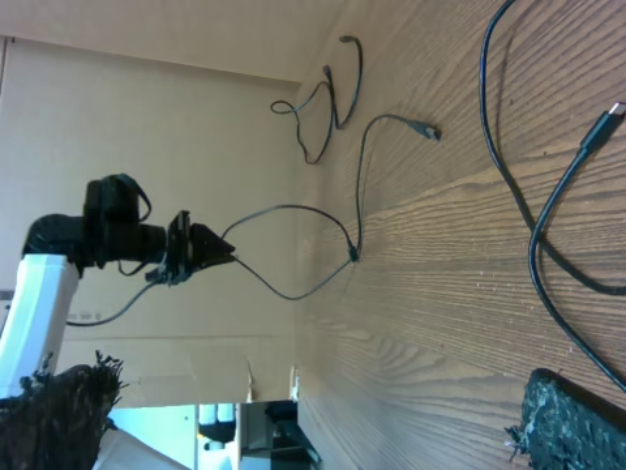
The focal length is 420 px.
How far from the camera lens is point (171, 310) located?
0.925 meters

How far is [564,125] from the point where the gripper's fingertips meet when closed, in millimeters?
262

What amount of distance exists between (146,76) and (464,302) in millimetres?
909

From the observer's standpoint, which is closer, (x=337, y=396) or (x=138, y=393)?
(x=337, y=396)

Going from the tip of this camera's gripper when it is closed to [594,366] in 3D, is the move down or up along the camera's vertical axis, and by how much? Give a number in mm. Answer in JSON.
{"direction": "down", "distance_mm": 44}

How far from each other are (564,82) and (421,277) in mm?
232

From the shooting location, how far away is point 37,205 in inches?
34.80

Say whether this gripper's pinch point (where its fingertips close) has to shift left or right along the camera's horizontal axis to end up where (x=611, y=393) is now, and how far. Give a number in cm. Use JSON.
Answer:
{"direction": "right", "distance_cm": 16.8}

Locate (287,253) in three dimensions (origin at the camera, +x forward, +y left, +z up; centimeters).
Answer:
(100.9, 6.0, -4.4)

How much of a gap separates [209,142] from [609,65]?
0.871 metres

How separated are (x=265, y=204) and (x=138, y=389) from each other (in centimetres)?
48.4

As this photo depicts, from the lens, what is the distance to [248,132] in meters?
1.025

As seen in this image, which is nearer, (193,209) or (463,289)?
(463,289)

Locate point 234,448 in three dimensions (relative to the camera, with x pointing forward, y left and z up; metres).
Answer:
(3.131, 0.580, -1.571)

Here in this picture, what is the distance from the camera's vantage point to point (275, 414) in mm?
3031

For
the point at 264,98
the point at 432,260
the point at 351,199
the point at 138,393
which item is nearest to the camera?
the point at 432,260

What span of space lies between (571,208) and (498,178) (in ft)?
0.246

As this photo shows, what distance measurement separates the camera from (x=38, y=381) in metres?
0.461

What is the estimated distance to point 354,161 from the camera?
0.648 metres

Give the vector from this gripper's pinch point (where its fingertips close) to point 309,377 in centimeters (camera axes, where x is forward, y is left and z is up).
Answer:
(77.6, 0.8, -25.8)

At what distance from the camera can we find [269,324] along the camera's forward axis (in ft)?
3.212

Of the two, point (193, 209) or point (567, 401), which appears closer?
point (567, 401)

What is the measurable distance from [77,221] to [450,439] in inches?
20.17

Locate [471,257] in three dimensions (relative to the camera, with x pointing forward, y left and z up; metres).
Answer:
(0.365, -0.137, -0.020)

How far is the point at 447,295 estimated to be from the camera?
397 millimetres

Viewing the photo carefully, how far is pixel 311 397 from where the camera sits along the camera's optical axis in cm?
86.9

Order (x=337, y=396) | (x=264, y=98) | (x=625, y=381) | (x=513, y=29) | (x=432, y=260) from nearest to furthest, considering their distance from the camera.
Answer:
(x=625, y=381) < (x=513, y=29) < (x=432, y=260) < (x=337, y=396) < (x=264, y=98)
